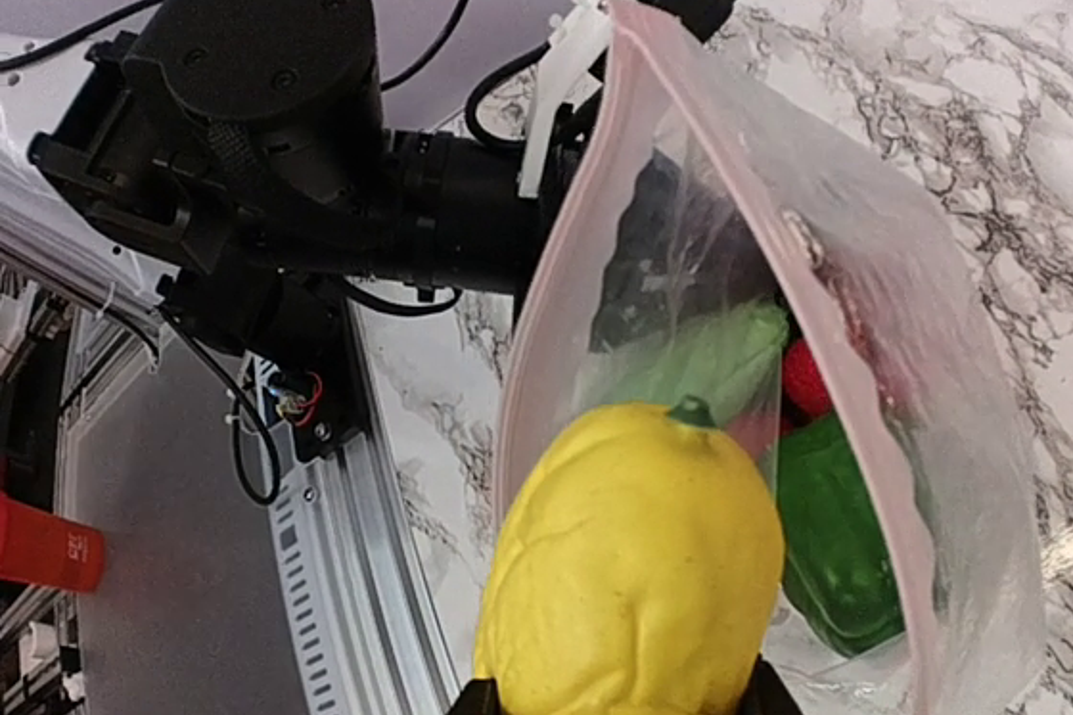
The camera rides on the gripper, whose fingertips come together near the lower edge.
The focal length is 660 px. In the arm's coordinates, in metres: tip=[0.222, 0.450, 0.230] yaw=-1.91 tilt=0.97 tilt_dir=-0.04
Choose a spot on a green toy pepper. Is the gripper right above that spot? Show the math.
Green toy pepper: at (836, 574)
Where the gripper would land: (613, 698)
Offset right in the image ≈ 0.029 m
Offset up in the image ≈ 0.030 m
Image right, in the arm's axes = (cos(yaw), sin(yaw)) = (cos(-1.91), sin(-1.91)) = (-0.333, -0.943)
Image up, in the arm's axes = (-sin(yaw), cos(yaw)) = (0.943, -0.333)
Move = offset right · image right + offset up · image up = 0.029 · (-0.333, -0.943) + 0.030 · (0.943, -0.333) = (0.019, -0.037) m
Target = tip + move = (0.222, 0.450) + (0.019, -0.037) = (0.241, 0.413) m
Length of the move = √(0.019² + (-0.037)²) = 0.042 m
Lined up (within 0.02 m)? 0.042 ≥ 0.02, so no
